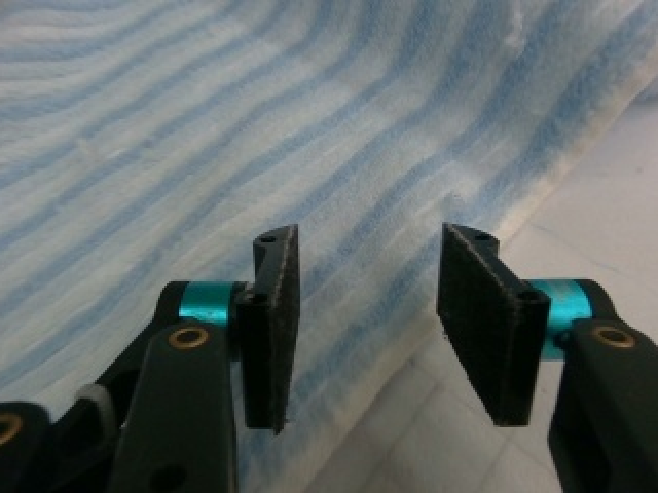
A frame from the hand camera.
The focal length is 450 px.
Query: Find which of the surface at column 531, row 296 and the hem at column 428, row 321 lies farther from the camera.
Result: hem at column 428, row 321
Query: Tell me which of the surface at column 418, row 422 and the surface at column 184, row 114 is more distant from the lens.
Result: surface at column 184, row 114
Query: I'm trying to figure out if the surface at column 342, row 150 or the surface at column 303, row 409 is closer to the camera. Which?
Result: surface at column 303, row 409
